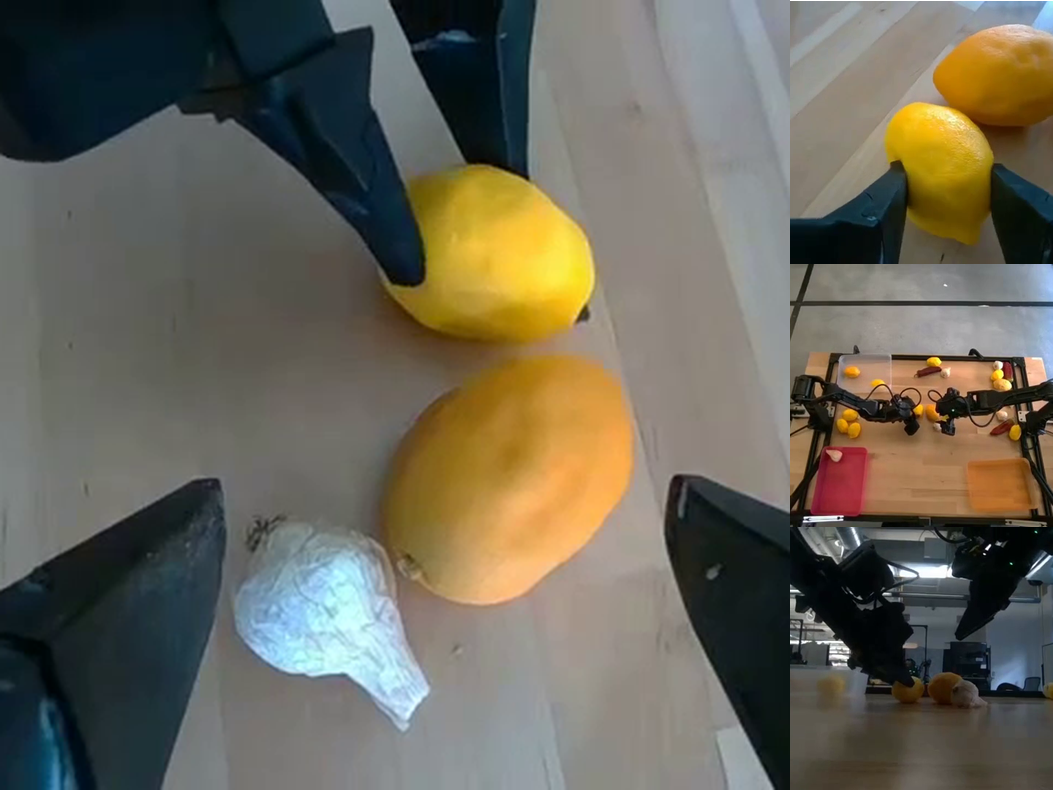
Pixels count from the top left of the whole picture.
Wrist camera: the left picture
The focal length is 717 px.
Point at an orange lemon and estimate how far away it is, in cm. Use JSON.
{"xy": [510, 476], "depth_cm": 17.2}
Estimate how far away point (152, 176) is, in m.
0.24
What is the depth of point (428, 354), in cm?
23.3
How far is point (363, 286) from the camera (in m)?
0.24
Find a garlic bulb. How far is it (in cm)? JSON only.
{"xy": [328, 615], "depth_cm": 17.4}
